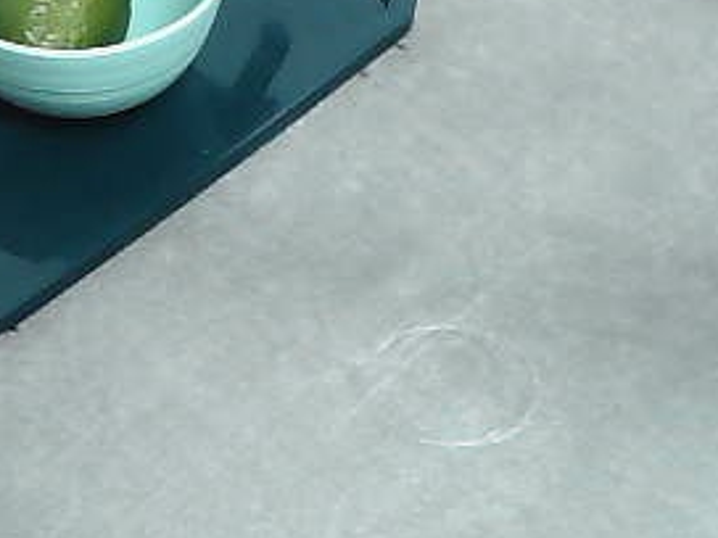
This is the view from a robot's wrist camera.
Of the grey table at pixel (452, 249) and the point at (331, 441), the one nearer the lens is the point at (331, 441).
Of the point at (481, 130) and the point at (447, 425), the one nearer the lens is the point at (447, 425).
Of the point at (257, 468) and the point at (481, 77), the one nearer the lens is the point at (257, 468).
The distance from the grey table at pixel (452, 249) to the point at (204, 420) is 5 inches.
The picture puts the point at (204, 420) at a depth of 16 inches.
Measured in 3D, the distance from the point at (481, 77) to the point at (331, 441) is 8 inches.
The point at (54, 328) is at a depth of 16 inches.
